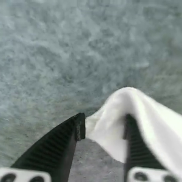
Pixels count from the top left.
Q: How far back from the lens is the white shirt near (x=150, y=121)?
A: 109 millimetres.
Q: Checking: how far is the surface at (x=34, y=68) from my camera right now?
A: 112 millimetres.
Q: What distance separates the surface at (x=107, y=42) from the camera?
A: 102 millimetres.
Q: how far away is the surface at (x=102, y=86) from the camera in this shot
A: 116 millimetres.
